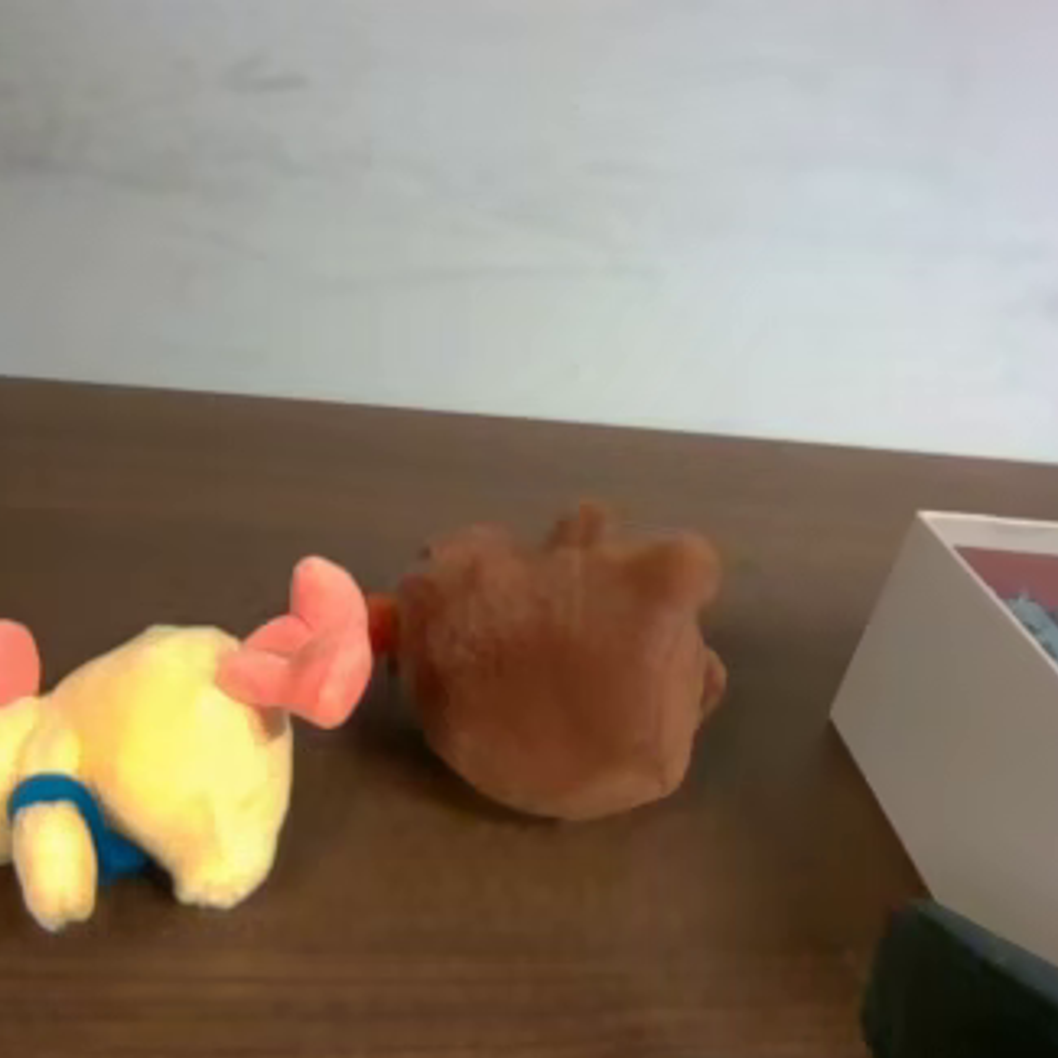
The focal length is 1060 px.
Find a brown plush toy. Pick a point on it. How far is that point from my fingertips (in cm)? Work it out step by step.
Where the fingertips would meet: pixel (366, 964), depth ≈ 9.5 cm
Brown plush toy: pixel (561, 672), depth ≈ 32.5 cm
Ahead = object depth - fingertip depth = 32.5 - 9.5 = 23.0 cm
Right of the fingertips ≈ 5.8 cm
Down from the fingertips ≈ -0.8 cm
Distance = sqrt(ahead^2 + right^2 + down^2) = sqrt(23.0^2 + 5.8^2 + (-0.8)^2) = 23.7 cm
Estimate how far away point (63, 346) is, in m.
0.618
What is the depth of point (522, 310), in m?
0.611
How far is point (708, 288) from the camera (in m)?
0.604
